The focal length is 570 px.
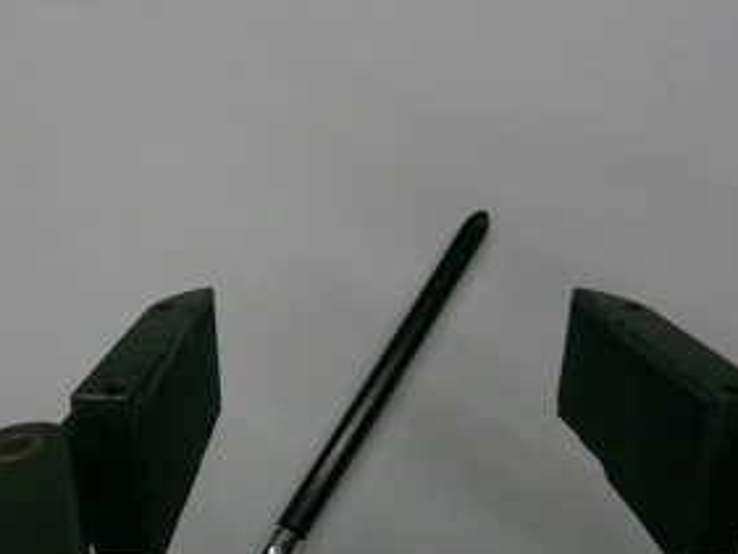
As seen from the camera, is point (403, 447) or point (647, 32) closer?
point (403, 447)

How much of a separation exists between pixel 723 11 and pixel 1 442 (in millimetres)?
261

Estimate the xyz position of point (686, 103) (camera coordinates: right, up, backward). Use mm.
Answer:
(107, 58, -198)

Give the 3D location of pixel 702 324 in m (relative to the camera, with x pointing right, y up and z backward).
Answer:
(0.092, -0.013, -0.161)

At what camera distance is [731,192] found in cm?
18.2

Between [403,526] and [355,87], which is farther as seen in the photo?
[355,87]

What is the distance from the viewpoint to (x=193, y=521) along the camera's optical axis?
0.436ft

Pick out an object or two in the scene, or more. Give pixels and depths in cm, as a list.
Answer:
- thin black brush (382, 371): 14.9 cm

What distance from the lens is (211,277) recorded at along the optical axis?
0.533ft

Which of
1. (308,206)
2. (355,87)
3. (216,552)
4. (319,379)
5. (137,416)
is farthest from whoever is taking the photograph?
(355,87)

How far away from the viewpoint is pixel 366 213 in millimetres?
174

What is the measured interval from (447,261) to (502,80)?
78mm

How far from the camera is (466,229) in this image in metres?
0.168

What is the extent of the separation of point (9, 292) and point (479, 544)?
144 millimetres

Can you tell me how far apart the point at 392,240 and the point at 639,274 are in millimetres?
71

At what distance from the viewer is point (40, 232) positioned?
16.8 cm

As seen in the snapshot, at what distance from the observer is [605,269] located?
0.168 metres

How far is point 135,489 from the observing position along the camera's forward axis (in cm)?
6.6
